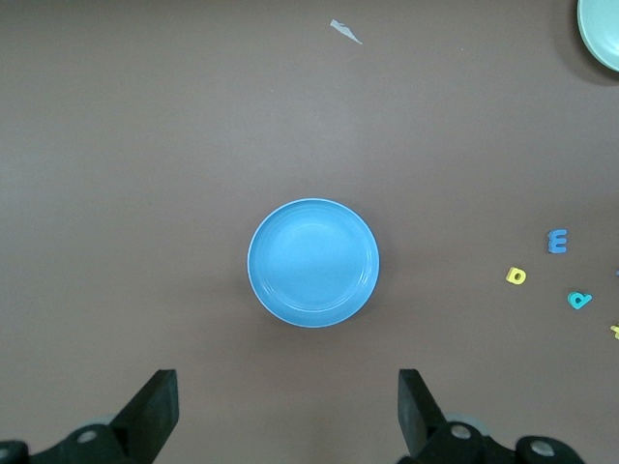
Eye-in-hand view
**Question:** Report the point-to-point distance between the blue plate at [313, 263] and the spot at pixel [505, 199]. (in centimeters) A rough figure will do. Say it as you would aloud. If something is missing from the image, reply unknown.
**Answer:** Thirty-one centimetres

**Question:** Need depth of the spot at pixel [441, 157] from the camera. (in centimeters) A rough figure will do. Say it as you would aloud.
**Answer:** Fifty-seven centimetres

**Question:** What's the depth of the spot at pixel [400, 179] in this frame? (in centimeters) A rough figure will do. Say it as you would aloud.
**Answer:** Fifty-seven centimetres

